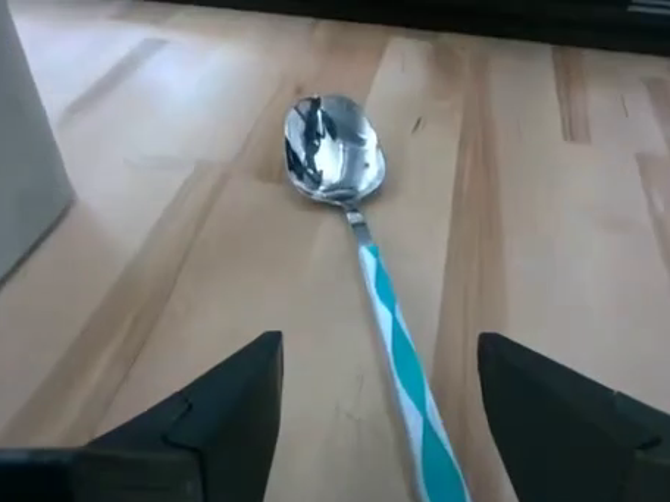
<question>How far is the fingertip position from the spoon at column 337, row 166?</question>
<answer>8.3 cm.</answer>
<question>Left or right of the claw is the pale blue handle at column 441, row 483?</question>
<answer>Right.</answer>
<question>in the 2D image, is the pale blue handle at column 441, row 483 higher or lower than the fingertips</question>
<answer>Lower.</answer>
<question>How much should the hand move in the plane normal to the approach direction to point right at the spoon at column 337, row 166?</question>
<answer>1.1 cm to the left, then 3.2 cm up.</answer>
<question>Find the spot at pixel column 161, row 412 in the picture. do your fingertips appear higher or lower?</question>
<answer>Higher.</answer>
